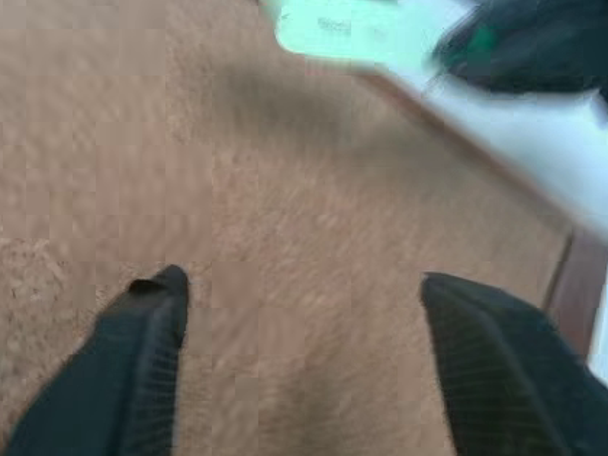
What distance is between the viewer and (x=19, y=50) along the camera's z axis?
6.55 inches

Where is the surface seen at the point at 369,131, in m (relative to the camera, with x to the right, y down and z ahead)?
(0.026, -0.038, 0.232)

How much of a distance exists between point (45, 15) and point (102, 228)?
3.92 inches

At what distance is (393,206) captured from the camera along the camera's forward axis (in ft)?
0.652

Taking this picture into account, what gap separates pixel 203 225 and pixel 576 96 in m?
0.127

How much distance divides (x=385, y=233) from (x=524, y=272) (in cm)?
5.9

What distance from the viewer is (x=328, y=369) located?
0.132 meters

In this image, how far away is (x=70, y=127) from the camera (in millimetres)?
152

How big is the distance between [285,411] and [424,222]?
0.332 ft

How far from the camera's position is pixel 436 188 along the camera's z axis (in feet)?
0.732

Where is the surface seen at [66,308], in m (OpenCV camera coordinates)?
(-0.048, 0.016, 0.111)

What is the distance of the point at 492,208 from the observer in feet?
0.763

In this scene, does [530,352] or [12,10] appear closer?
[530,352]

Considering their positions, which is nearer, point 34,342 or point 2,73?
point 34,342

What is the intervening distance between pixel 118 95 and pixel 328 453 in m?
0.121

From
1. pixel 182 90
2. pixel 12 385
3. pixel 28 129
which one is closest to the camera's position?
pixel 12 385

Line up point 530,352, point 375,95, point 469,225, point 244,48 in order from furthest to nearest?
point 375,95 → point 244,48 → point 469,225 → point 530,352

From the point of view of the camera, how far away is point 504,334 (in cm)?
7.8

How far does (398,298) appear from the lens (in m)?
0.163

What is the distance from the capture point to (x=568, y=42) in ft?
0.564

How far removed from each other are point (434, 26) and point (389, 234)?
65mm

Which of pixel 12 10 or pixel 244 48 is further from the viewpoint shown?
pixel 244 48

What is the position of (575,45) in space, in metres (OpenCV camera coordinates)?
(0.078, -0.053, 0.172)
